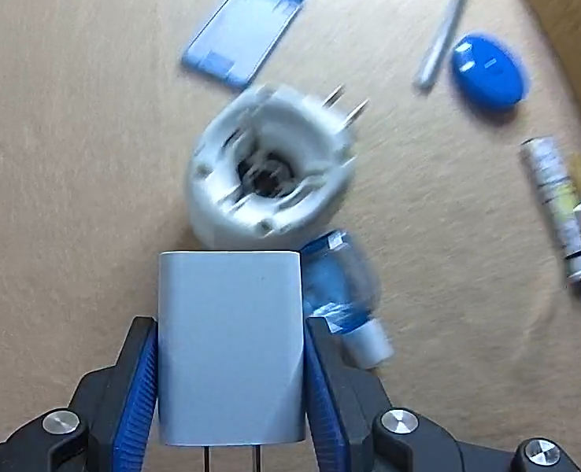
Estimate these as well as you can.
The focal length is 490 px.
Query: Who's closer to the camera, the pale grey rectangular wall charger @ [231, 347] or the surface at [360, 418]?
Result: surface at [360, 418]
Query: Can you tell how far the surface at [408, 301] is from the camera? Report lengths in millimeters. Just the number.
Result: 206
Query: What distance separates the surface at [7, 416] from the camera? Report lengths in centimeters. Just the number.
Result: 15.3
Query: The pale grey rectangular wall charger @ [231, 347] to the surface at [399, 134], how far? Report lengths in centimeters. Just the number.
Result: 16.1
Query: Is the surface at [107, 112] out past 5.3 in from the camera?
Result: Yes
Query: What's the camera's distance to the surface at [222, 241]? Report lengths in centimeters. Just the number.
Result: 16.1
